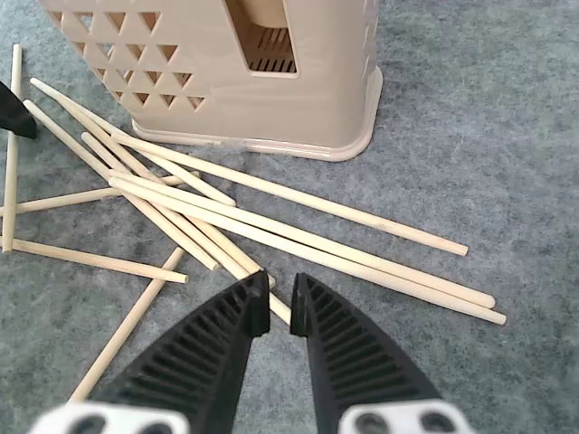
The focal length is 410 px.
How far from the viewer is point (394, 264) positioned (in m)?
0.17

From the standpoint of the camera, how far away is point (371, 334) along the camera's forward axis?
9.6 centimetres

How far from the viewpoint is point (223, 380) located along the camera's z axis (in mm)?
90

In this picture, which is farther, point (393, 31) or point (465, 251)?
point (393, 31)

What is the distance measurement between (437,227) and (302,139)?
7.7 cm

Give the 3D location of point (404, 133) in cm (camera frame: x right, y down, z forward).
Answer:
(5.4, -4.3, 20.9)

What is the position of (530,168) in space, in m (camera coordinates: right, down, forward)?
(0.107, -0.023, 0.188)

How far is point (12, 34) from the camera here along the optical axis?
0.32m

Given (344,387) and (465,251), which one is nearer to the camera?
(344,387)

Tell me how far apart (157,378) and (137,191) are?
143 millimetres

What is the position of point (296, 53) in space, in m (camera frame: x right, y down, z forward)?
(-0.001, -0.063, 0.157)

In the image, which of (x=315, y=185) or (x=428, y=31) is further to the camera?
(x=428, y=31)

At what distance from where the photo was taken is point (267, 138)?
0.692 ft

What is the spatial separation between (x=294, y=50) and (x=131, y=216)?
12.0cm

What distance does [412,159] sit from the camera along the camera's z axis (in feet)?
0.66

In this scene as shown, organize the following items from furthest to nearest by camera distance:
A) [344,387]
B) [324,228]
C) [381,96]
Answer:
[381,96] > [324,228] > [344,387]

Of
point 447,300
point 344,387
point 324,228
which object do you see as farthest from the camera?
point 324,228

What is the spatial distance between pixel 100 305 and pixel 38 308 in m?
0.03

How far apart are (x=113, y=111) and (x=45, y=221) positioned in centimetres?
7.8

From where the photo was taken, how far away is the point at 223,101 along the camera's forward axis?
19.3 cm

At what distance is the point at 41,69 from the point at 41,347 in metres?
0.20

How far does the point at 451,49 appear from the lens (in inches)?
9.09

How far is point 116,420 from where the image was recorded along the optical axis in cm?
7.3
